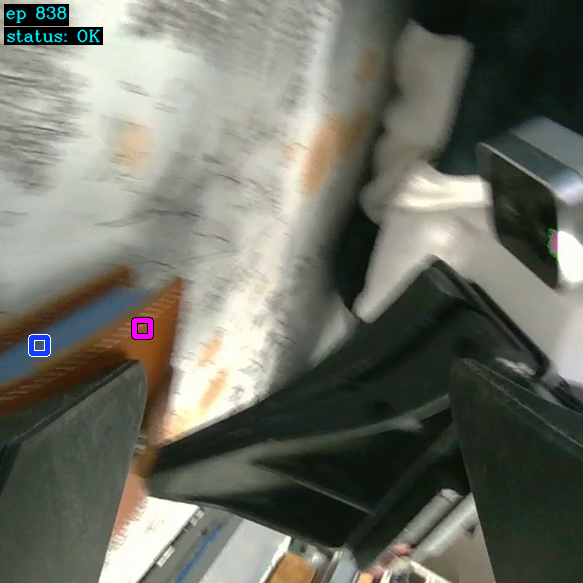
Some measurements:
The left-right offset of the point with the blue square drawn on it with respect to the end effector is 7 centimeters left.
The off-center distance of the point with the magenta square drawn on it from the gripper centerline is 4 centimeters left.
